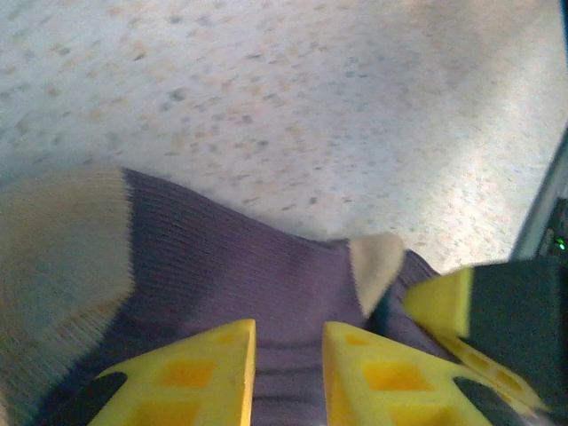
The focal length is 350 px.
Prompt: Please tell me the depth of the point at (2, 311) as seen from the camera.
Response: 8.1 cm or so.

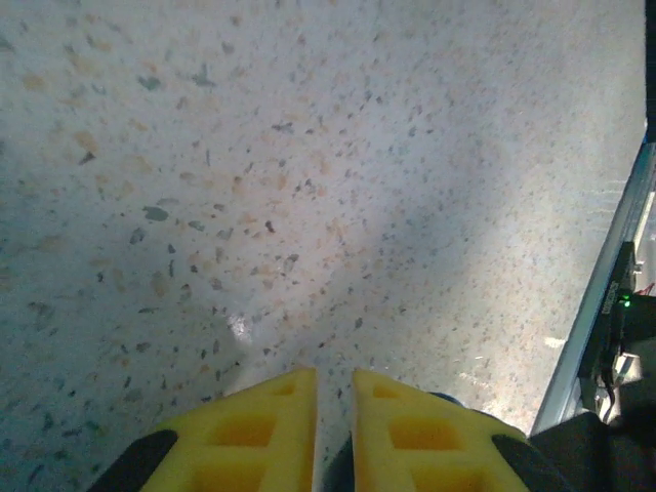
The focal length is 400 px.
Prompt: Please tell me the depth of the point at (456, 310) as seen from the camera.
Response: 17.8 cm or so.

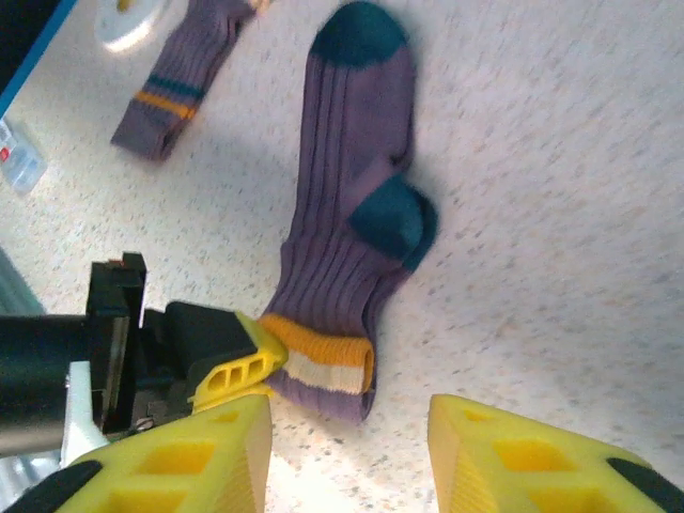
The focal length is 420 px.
Prompt: Please tell me the depth of the point at (88, 197) as seen from the camera.
Response: 40.3 cm or so.

